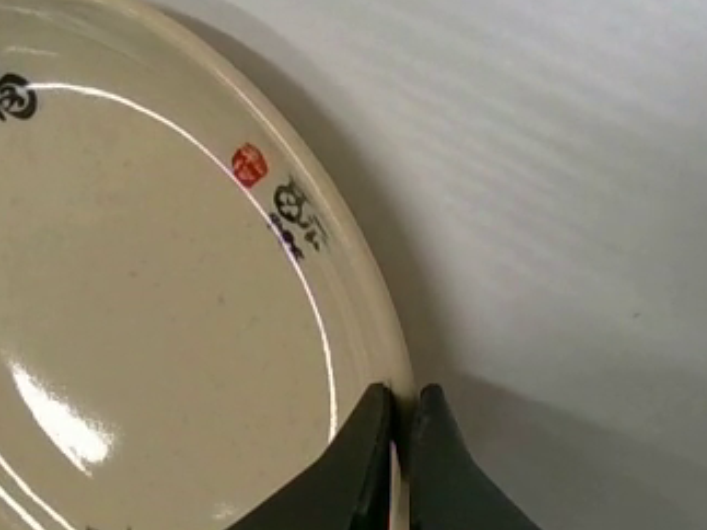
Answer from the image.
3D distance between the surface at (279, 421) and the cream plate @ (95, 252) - 2.1 inches
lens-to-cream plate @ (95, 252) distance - 7.4 inches
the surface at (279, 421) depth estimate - 7.0 inches
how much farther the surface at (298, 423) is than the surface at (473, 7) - 1.6 inches
